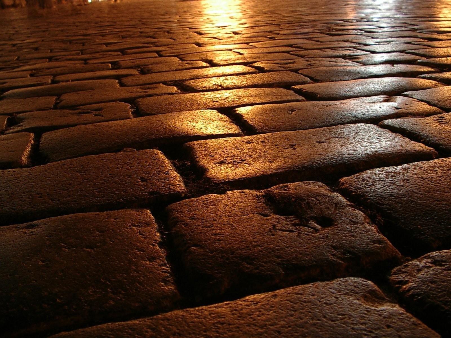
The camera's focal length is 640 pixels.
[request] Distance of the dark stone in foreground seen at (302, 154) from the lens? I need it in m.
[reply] Looks like 0.585 meters.
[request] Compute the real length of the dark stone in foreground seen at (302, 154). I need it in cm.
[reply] About 22.0 centimeters, I think.
